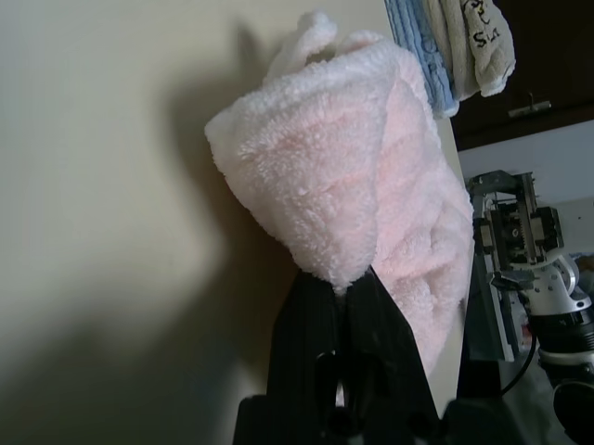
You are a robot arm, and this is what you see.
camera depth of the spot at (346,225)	95 mm.
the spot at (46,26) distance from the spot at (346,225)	83 mm.
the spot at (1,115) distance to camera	72 mm.
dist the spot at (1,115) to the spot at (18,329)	42 mm.
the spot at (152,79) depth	105 mm.
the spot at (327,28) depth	113 mm.
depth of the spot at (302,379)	70 mm.
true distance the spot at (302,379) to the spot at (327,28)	101 mm.
